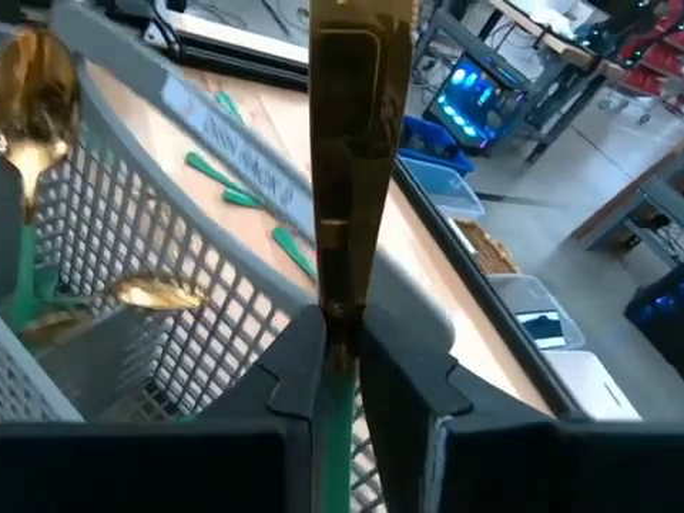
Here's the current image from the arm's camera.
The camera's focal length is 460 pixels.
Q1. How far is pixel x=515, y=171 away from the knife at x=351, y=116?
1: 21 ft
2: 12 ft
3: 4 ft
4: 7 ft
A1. 2: 12 ft

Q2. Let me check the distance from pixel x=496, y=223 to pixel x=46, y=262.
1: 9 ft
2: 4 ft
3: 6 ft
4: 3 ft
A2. 1: 9 ft

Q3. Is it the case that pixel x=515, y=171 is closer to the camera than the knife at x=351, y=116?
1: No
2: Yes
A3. 1: No

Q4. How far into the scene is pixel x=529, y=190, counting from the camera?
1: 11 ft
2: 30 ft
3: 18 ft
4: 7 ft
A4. 1: 11 ft

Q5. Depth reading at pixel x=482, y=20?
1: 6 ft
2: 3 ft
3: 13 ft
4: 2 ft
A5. 3: 13 ft

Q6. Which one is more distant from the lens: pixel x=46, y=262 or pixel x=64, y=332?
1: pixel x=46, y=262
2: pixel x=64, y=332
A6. 1: pixel x=46, y=262

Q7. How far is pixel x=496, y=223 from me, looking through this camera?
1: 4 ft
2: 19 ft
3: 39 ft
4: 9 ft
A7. 4: 9 ft

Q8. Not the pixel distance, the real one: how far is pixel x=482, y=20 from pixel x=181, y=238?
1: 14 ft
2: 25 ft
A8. 1: 14 ft

